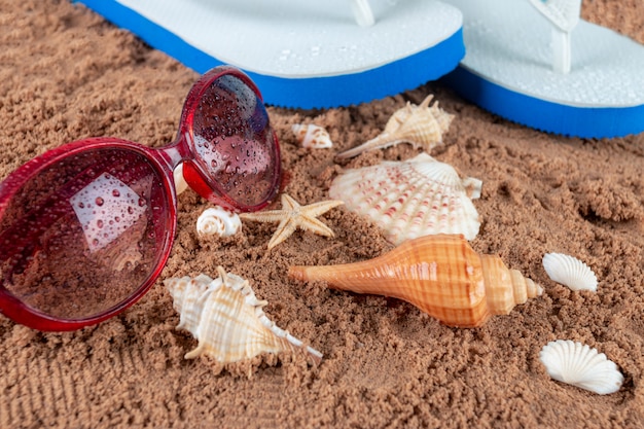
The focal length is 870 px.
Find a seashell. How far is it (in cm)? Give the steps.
Location: (434, 280)
Edges: (290, 267), (541, 290)
Span in the image = √((541 - 290)² + (290 - 267)²) = 252 px
Real span ≈ 9.2 cm
Depth = focal length · real span / span in the image = 870 · 9.2 / 252 = 31.8 cm
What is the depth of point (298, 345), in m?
0.311
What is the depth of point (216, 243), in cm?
35.0
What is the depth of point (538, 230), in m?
0.375
